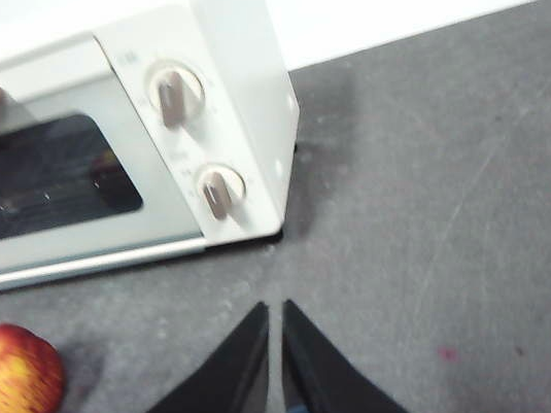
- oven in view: True
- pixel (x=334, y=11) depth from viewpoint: 66.3 cm
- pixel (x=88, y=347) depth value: 36.4 cm
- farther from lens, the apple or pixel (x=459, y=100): Pixel (x=459, y=100)
